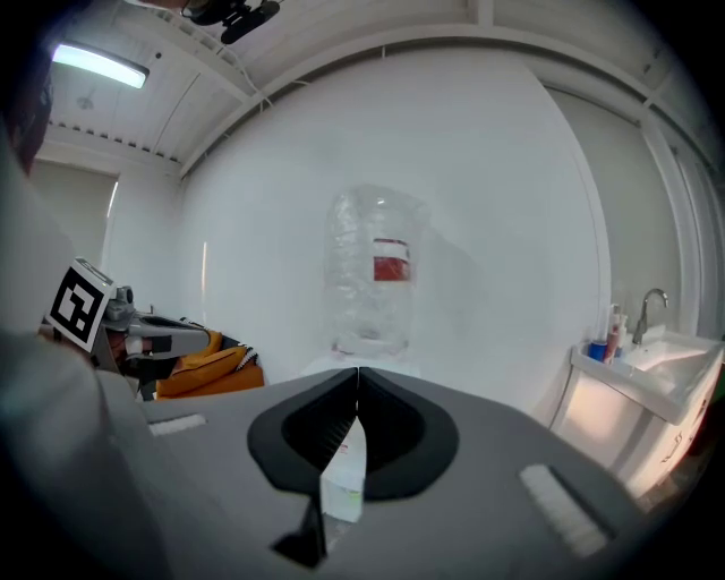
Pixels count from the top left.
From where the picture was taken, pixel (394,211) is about 44.0 cm away.
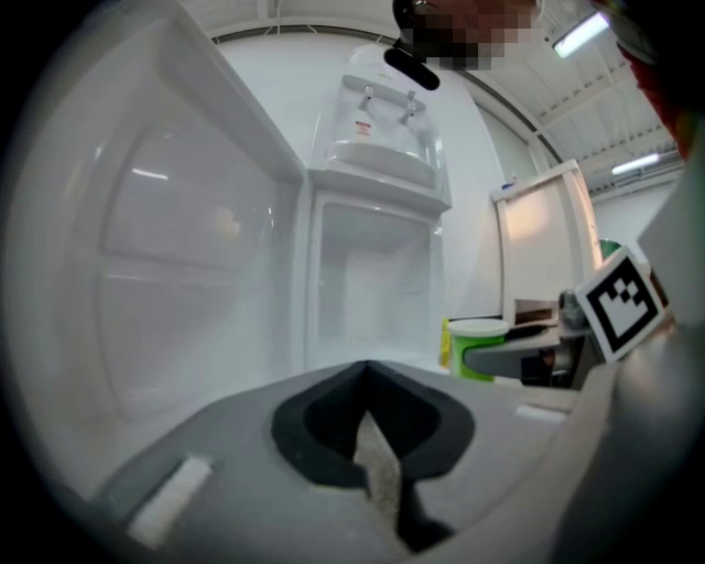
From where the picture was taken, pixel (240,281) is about 15.8 cm away.
